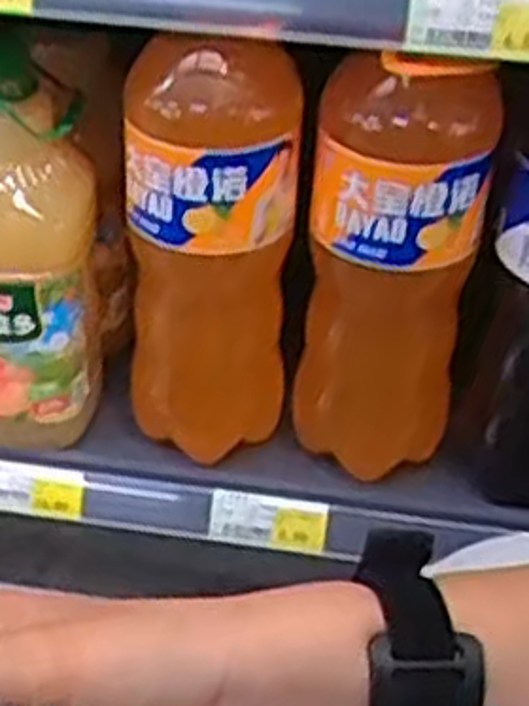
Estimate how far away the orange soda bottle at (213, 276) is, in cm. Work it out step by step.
Endpoints: (210, 36), (210, 464)
True span: about 29.5 cm
Span in pixels = 464 - 36 = 428 px
Focal length: about 1200 px
Distance = focal length * true span / span in pixels = 1200 * 29.5 / 428 = 82.7 cm
